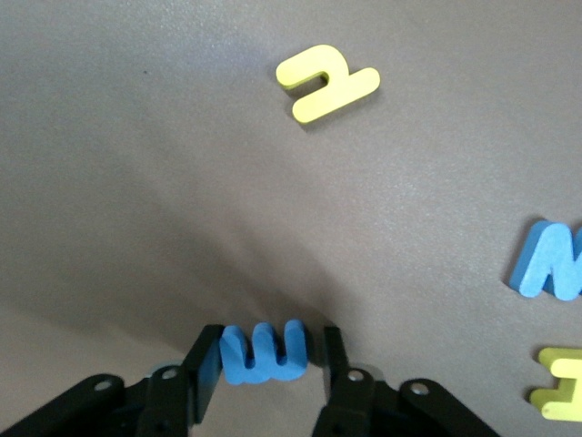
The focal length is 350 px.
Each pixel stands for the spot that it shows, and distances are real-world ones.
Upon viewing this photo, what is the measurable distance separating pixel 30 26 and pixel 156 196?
0.252ft

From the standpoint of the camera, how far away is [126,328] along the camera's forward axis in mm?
154

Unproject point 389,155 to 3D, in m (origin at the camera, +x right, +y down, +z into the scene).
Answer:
(0.038, -0.026, 0.139)

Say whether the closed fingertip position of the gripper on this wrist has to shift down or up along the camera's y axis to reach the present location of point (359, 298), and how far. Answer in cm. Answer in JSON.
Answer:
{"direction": "up", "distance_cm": 3.0}

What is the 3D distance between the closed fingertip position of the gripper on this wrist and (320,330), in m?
0.029

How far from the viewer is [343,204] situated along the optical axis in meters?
0.143

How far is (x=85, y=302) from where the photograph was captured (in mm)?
152

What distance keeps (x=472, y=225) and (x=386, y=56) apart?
0.247 feet

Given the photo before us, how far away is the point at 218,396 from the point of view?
0.524 feet

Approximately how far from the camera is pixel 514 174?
0.460 ft

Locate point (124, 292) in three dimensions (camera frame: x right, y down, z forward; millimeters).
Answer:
(-73, 30, 151)

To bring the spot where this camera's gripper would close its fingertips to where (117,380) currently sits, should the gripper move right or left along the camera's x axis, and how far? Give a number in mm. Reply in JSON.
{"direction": "left", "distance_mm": 45}

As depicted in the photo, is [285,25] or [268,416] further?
[268,416]

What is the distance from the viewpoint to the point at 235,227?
145mm

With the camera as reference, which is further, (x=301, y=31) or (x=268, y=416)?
(x=268, y=416)

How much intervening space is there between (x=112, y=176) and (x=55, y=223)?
0.032 meters

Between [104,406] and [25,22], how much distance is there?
0.139 metres

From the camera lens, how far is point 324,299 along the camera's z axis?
0.151 meters

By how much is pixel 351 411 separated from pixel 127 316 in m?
0.107

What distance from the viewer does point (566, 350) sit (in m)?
0.153

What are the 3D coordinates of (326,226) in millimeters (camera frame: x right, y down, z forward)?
(14, 2, 145)

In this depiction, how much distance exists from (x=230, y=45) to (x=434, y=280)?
0.410 ft

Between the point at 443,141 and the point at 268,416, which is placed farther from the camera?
the point at 268,416

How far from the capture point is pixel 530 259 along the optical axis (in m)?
0.141

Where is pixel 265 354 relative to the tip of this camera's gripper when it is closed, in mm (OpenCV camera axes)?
(-2, -7, -16)
